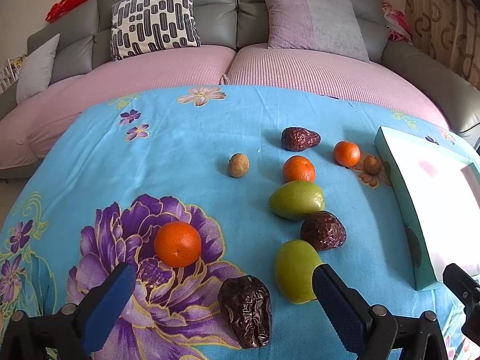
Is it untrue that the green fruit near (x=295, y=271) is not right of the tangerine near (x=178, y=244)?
yes
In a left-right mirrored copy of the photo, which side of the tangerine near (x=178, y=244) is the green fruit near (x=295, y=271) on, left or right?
left
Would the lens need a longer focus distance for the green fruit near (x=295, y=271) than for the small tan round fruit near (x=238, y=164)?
no
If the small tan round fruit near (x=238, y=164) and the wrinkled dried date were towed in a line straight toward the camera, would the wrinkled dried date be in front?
yes
